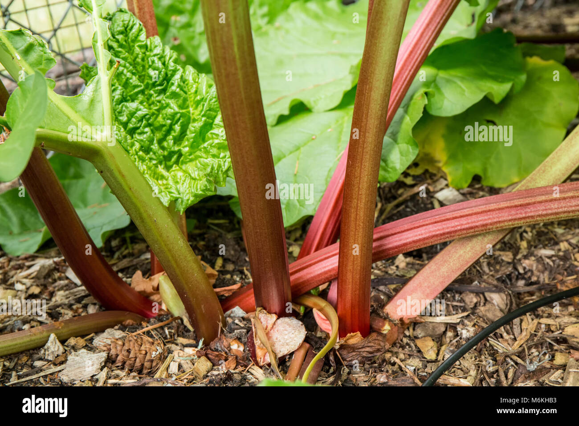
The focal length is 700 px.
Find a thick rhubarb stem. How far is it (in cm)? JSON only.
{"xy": [149, 226], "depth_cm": 52.5}
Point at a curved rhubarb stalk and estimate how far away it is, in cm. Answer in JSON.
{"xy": [78, 240], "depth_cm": 58.9}
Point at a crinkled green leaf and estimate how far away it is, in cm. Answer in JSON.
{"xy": [166, 116], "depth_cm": 58.0}
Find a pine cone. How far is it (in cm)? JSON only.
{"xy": [136, 353], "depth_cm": 57.8}
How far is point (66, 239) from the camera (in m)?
0.58
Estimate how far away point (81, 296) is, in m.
0.67
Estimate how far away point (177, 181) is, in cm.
57.2
